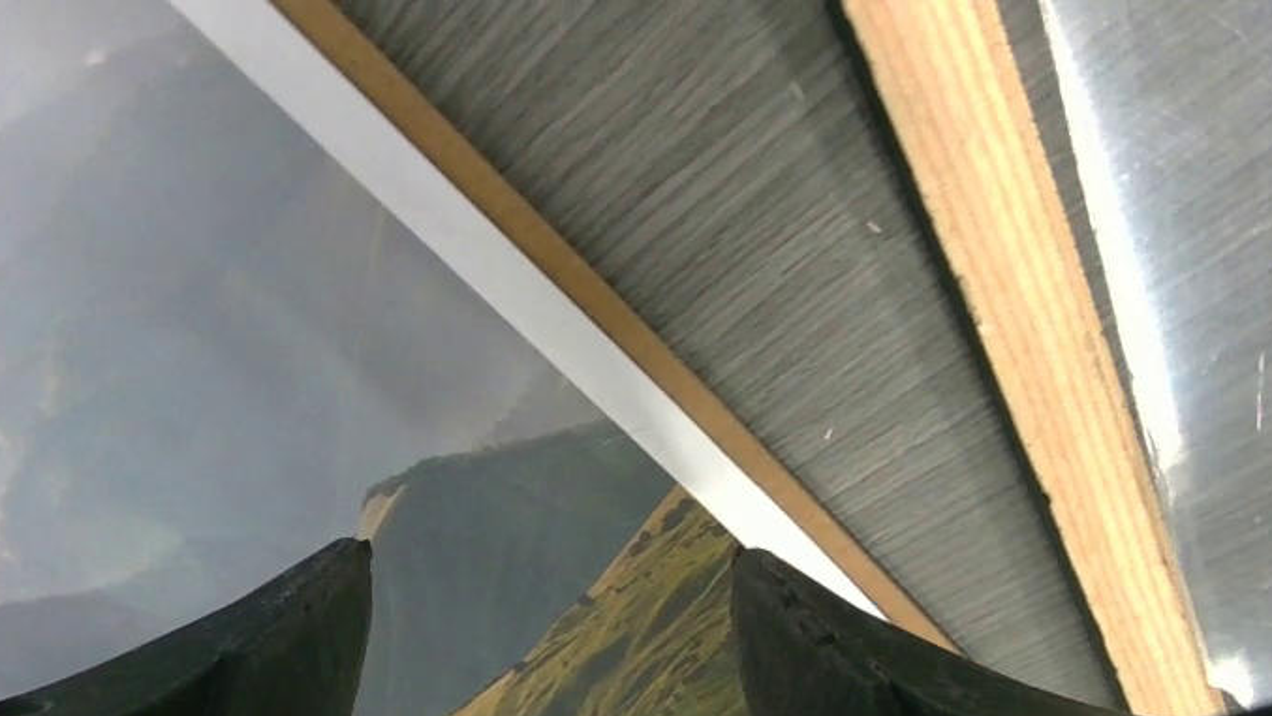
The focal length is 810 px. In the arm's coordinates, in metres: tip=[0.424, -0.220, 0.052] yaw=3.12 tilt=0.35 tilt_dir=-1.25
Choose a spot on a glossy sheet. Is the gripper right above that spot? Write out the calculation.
Glossy sheet: pixel (1210, 93)
Where the gripper would land: (565, 476)
Offset right in the image ≈ 0.098 m
Offset up in the image ≈ 0.077 m
Image right, in the arm's axes = (cos(yaw), sin(yaw)) = (cos(3.12), sin(3.12)) = (-1.000, 0.022)
Image up, in the arm's axes = (-sin(yaw), cos(yaw)) = (-0.022, -1.000)
Move = offset right × image right + offset up × image up = 0.098 × (-1.000, 0.022) + 0.077 × (-0.022, -1.000) = (-0.100, -0.075) m
New position = tip + move = (0.424, -0.220) + (-0.100, -0.075) = (0.324, -0.295) m
Distance to move = √((-0.100)² + (-0.075)²) = 0.125 m
Lined up (within 0.02 m)? 0.125 ≥ 0.02, so no
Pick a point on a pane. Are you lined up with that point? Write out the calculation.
Pane: pixel (138, 371)
Where the gripper would land: (565, 476)
Offset right in the image ≈ -0.090 m
Offset up in the image ≈ 0.020 m
Image right, in the arm's axes = (cos(yaw), sin(yaw)) = (cos(3.12), sin(3.12)) = (-1.000, 0.022)
Image up, in the arm's axes = (-sin(yaw), cos(yaw)) = (-0.022, -1.000)
Move = offset right × image right + offset up × image up = -0.090 × (-1.000, 0.022) + 0.020 × (-0.022, -1.000) = (0.090, -0.022) m
New position = tip + move = (0.424, -0.220) + (0.090, -0.022) = (0.514, -0.242) m
Distance to move = √(0.090² + (-0.022)²) = 0.093 m
Lined up (within 0.02 m)? 0.093 ≥ 0.02, so no
